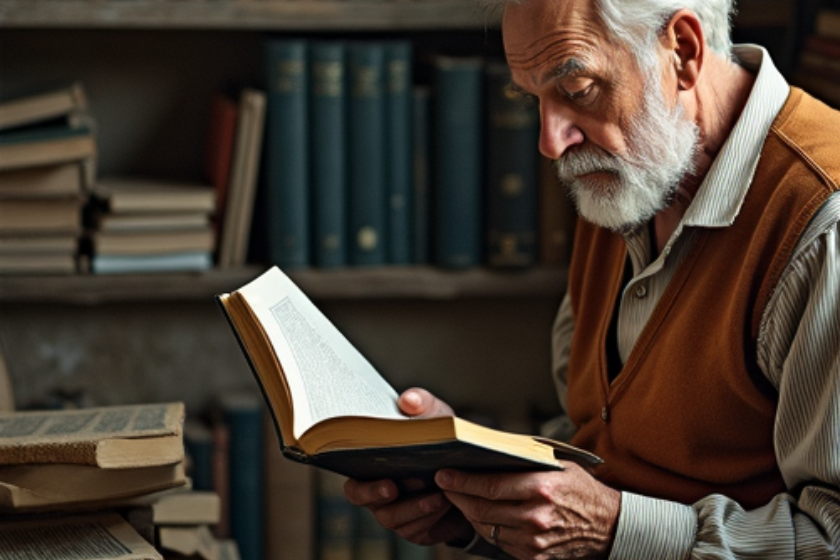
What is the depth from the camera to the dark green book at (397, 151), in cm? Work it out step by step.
Edges: (398, 41), (398, 264)
Physical span across the view ≈ 39.2 cm
Span in pixels = 264 - 41 = 223 px
Focal length ≈ 1660 px
Distance from the camera = focal length × physical span / span in pixels = 1660 × 39.2 / 223 = 291.8 cm
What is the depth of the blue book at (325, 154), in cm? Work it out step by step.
Edges: (327, 41), (330, 267)
Physical span across the view ≈ 39.4 cm
Span in pixels = √((330 - 327)² + (267 - 41)²) = 226 px
Distance from the camera = focal length × physical span / span in pixels = 1660 × 39.4 / 226 = 289.4 cm
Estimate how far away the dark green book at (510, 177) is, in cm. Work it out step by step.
Edges: (504, 64), (504, 269)
Physical span across the view ≈ 36.0 cm
Span in pixels = 269 - 64 = 205 px
Distance from the camera = focal length × physical span / span in pixels = 1660 × 36.0 / 205 = 291.5 cm
